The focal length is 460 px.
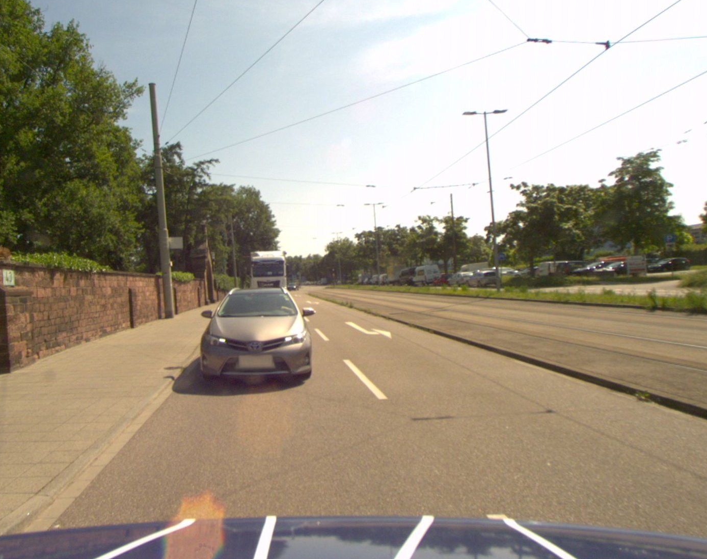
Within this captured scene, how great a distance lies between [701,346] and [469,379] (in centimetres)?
502

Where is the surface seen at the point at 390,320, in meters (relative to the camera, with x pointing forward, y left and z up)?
(18.08, -1.19, -1.56)

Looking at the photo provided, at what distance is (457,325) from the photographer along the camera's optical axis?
1540cm

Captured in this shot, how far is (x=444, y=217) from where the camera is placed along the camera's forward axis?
61548mm

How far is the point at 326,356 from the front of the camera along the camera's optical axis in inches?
402

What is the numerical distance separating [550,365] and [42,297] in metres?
10.1

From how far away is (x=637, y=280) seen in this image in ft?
123

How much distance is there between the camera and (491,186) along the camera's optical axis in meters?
27.0

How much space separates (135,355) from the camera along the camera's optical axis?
991cm

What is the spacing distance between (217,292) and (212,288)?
8.73ft

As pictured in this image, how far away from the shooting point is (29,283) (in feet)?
28.2

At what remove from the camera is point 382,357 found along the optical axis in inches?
397

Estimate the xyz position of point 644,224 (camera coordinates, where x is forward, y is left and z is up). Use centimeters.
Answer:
(4041, -2164, 413)

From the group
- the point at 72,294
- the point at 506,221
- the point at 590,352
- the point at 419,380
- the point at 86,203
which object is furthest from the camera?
the point at 506,221

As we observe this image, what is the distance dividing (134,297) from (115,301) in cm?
150

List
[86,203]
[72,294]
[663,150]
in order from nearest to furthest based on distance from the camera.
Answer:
[72,294] < [86,203] < [663,150]

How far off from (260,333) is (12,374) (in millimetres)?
4874

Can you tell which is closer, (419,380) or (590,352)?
(419,380)

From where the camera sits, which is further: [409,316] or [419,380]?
[409,316]

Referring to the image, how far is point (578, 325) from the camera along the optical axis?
13693 mm

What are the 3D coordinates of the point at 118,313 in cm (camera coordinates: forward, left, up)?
(1385, 765, -108)

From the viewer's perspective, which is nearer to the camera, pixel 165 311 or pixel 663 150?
pixel 165 311

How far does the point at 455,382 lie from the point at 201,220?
2765cm
